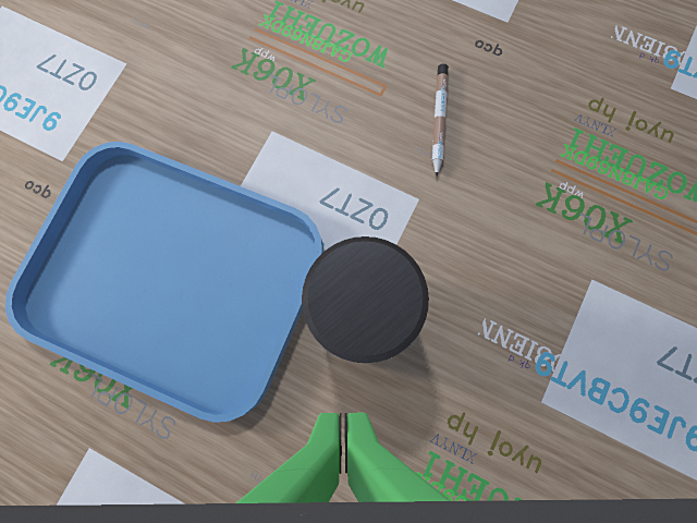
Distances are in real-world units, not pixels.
The direct distance between the spot at <528, 23> and the spot at <473, 101> works out to 9.5 centimeters.
The can at <365, 300> and the tray at <166, 280> differ in depth, and the closer of them is the can.
From the viewpoint of this photo, the spot at <319, 348> is 37.0 centimeters away.
The 3D distance between the can at <365, 300> and the tray at <166, 280> comes to 19.7 centimeters.
In this image, the depth of the pen at <440, 117> is roughly 39.7 centimeters.
Given the spot at <528, 23> and the spot at <594, 438>, the farther one from the lens is the spot at <528, 23>.
The spot at <205, 293> is at a depth of 37.8 centimeters.
Measured point to point, the spot at <119, 220> and the pen at <440, 117> are 28.6 centimeters apart.
